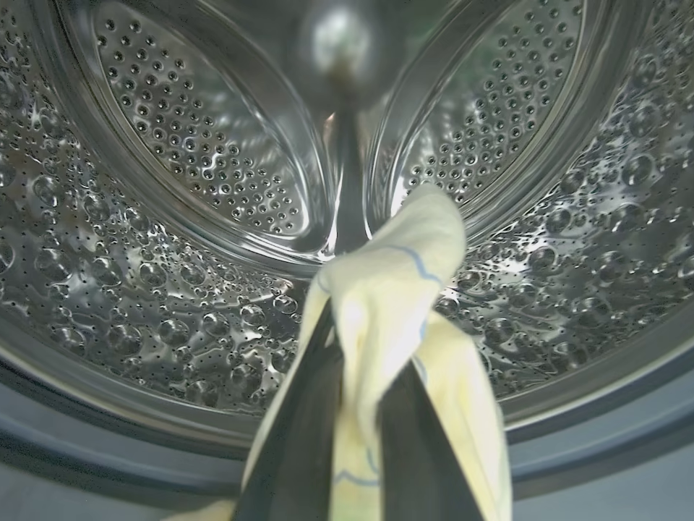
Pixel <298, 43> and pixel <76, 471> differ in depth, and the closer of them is pixel <76, 471>.
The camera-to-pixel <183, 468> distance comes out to 16.0 centimeters.
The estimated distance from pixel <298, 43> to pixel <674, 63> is 30.2 centimeters.
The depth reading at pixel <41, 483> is 11.9 centimeters.
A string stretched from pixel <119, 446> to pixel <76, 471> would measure 1.9 centimeters.
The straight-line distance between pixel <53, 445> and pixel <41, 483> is 1.5 centimeters.
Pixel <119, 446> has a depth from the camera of 15.0 centimeters.
